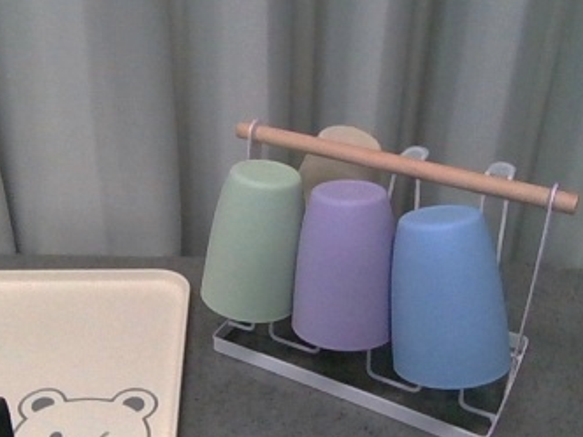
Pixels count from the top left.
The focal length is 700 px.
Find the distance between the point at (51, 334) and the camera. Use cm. 58.9 cm.
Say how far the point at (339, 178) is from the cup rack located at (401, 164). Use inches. It's about 2.1 in.
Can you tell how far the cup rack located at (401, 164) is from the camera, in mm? The cup rack located at (401, 164) sits about 507 mm away.
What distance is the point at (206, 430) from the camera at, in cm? Depth: 49.7 cm.
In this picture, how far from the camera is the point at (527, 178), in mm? Depth: 734 mm.
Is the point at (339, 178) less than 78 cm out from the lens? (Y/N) Y
